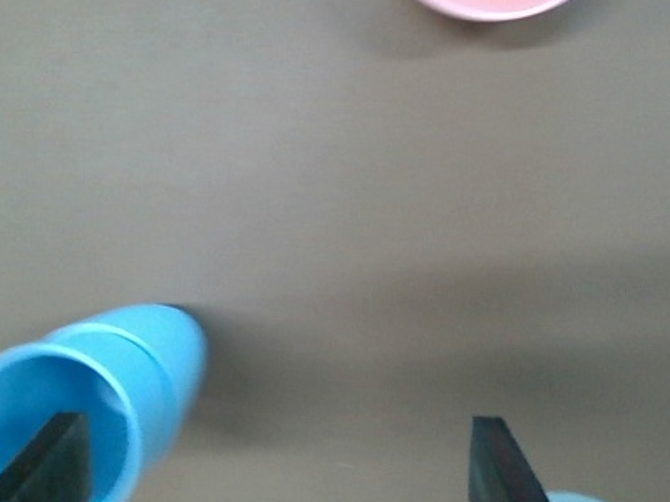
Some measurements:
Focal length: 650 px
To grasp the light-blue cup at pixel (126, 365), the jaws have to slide left.
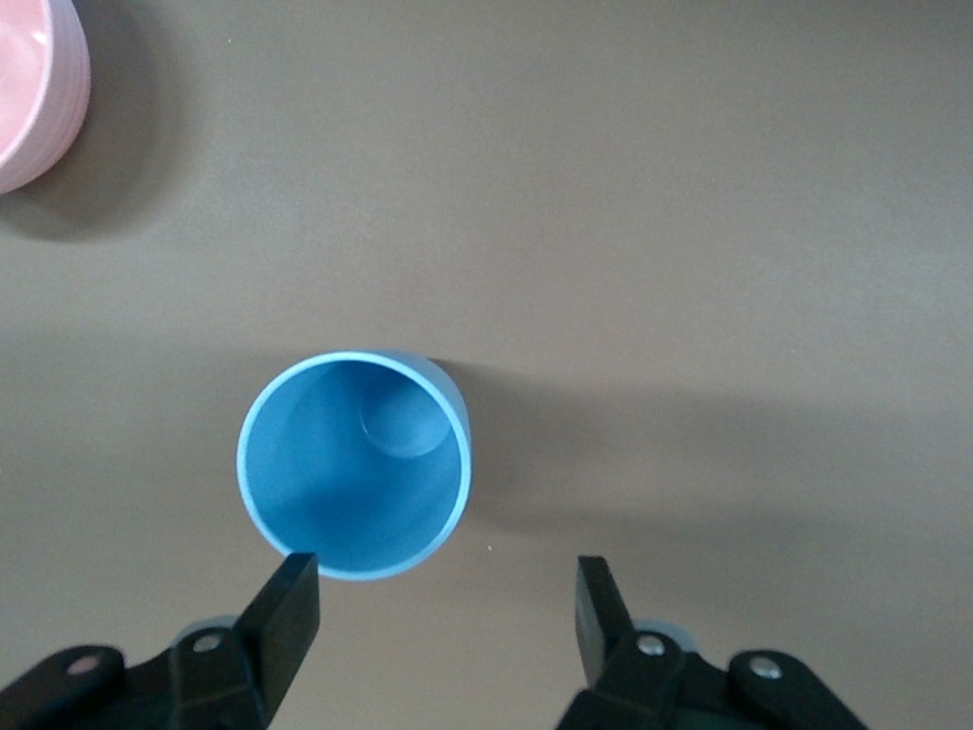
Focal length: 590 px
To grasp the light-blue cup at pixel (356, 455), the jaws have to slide left.
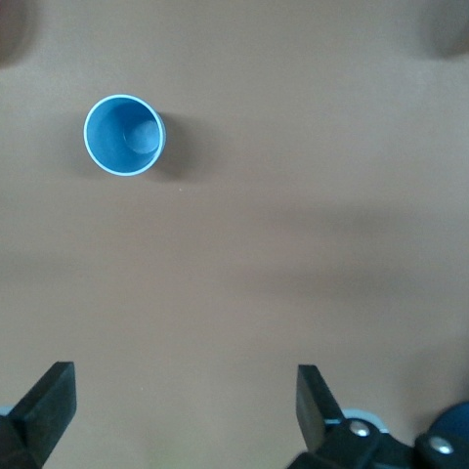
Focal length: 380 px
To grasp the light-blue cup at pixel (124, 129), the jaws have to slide left.
